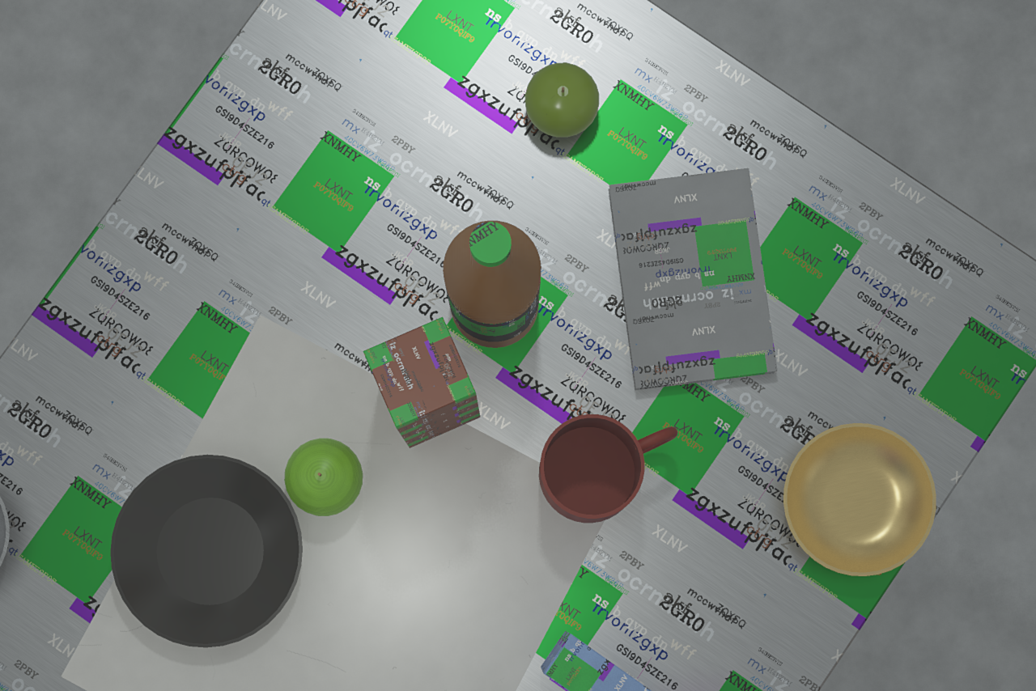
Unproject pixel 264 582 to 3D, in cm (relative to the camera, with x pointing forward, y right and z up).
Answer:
(171.4, -21.4, -20.0)

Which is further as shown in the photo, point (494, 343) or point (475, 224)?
point (494, 343)

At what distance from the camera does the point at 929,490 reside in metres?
1.705

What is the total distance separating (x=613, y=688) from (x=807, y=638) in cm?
24.5

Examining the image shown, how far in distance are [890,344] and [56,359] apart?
717 mm

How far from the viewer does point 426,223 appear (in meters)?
1.761

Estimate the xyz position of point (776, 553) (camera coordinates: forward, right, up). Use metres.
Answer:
(1.726, 0.219, -0.177)

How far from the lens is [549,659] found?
161.5cm

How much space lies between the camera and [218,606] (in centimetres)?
171.4

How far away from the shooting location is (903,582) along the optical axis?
2.524 m

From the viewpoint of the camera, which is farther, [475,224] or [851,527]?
[851,527]

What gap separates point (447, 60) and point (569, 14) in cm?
11.4

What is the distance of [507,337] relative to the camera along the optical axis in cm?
169.4

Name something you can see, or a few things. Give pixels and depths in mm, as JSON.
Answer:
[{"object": "box", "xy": [423, 383], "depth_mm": 1538}, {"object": "bowl", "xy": [859, 499], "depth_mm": 1728}]

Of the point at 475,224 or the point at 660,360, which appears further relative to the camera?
the point at 660,360

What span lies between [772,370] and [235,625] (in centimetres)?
50.2

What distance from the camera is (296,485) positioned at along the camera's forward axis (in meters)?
1.678

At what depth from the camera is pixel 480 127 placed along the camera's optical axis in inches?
69.77
